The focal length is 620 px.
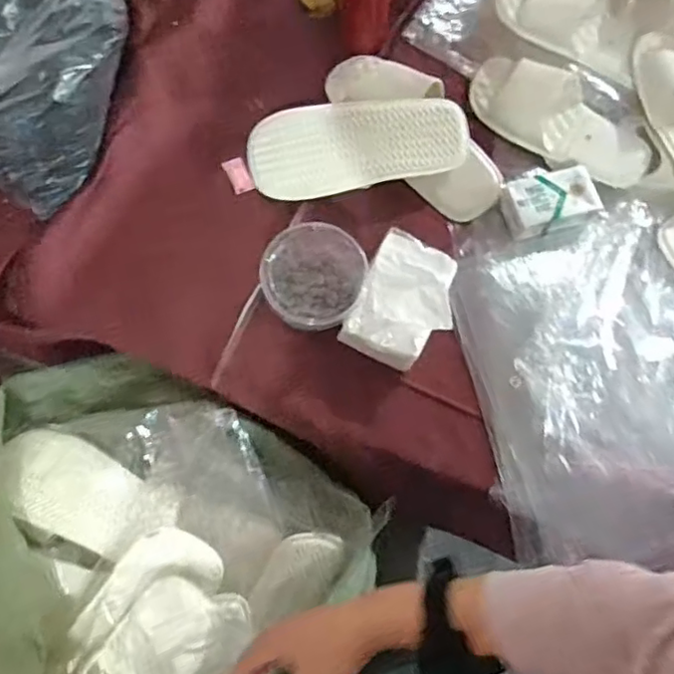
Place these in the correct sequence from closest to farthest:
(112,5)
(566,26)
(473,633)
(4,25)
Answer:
1. (473,633)
2. (4,25)
3. (112,5)
4. (566,26)

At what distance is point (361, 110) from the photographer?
0.723m

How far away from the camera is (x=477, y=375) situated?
70.5 cm

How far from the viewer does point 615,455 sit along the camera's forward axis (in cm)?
67.4

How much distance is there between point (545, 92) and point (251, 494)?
1.946 ft

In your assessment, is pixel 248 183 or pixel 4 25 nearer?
pixel 4 25

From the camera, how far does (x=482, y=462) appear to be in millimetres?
682

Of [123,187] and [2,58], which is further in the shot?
[123,187]

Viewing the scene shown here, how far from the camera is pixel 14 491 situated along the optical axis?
0.674m

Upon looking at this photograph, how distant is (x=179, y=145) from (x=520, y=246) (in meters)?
0.431

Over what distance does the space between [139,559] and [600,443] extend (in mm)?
480

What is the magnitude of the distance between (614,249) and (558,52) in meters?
0.269

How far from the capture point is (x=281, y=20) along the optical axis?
2.620 ft

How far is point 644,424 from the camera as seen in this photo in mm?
687

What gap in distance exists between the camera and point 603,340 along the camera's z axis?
2.340 ft

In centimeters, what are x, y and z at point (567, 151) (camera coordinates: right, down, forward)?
(28.9, -23.3, 75.7)

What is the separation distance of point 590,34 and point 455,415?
20.48 inches

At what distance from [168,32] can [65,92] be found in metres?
0.198

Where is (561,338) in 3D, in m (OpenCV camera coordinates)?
(0.257, 0.001, 0.705)

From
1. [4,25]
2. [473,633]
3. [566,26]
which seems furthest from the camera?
[566,26]

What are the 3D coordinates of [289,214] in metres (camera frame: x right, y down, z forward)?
(-0.058, -0.152, 0.753)

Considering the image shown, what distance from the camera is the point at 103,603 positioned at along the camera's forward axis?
59.1cm
